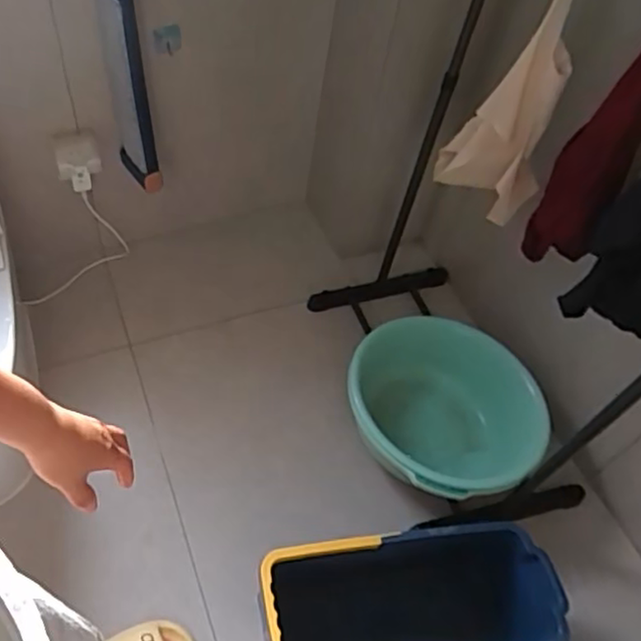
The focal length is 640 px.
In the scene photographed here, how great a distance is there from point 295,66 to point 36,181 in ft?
2.243

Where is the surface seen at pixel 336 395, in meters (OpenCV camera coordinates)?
(0.016, 0.169, 1.548)

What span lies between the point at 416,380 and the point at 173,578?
0.655 m

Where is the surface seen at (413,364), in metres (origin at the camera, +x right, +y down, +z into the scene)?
(0.176, 0.090, 1.464)

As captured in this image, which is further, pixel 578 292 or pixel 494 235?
pixel 494 235

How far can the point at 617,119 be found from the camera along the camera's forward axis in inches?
35.97

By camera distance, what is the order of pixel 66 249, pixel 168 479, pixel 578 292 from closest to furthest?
pixel 578 292, pixel 168 479, pixel 66 249

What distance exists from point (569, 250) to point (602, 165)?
155mm

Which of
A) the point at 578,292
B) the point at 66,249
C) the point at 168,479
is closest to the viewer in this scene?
the point at 578,292

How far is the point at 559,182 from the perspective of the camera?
3.296 ft

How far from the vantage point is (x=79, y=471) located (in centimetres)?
50.5

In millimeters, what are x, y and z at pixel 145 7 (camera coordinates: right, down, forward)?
(-365, -644, 1246)

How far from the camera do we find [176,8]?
4.128 ft

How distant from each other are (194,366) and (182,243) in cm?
36.6

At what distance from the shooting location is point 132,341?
1541 mm

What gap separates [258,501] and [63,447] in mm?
943

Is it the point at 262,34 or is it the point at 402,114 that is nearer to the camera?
the point at 262,34

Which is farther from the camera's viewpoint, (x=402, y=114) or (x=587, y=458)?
(x=402, y=114)

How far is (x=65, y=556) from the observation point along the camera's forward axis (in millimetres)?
1191

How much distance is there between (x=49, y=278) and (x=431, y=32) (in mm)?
1085

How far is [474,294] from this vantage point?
5.837 ft

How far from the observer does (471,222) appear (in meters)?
1.704

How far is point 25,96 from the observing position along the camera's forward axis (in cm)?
130.4
